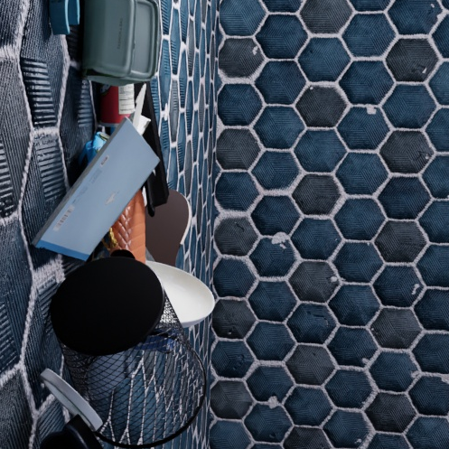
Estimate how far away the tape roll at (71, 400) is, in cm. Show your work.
Endpoints: (42, 371), (100, 428)
True size ≈ 9.5 cm
Apparent size = √((100 − 42)² + (428 − 371)²) = 81 px
Focal length ≈ 830 px
Distance = focal length × true size ÷ apparent size = 830 × 9.5 ÷ 81 = 97.3 cm
